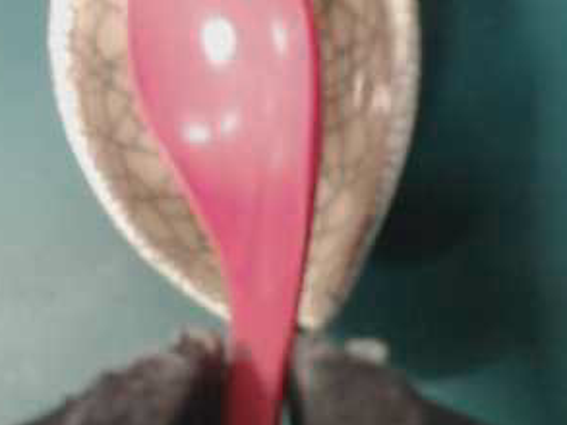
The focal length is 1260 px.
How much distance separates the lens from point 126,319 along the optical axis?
9.14 inches

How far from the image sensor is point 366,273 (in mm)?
222

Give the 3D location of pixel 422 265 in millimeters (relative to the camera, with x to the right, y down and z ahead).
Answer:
(24, 9, 220)

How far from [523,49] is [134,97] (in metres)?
0.069

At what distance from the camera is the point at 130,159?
0.220 m

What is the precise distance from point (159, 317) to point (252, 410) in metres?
0.076

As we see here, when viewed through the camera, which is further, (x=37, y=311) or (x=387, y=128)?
(x=37, y=311)

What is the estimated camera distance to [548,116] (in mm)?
220

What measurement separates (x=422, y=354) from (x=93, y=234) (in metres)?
0.068

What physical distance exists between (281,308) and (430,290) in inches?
2.36

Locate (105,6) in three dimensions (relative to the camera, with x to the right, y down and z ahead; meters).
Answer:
(-0.031, -0.036, 0.224)

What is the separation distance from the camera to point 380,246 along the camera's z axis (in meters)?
0.223

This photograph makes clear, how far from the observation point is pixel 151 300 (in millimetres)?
232

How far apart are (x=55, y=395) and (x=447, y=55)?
95 mm

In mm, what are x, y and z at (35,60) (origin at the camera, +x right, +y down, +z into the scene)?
(-49, -30, 254)

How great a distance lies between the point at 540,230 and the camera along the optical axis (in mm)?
215

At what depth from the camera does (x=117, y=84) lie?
0.224 m

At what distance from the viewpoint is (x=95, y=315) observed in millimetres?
234
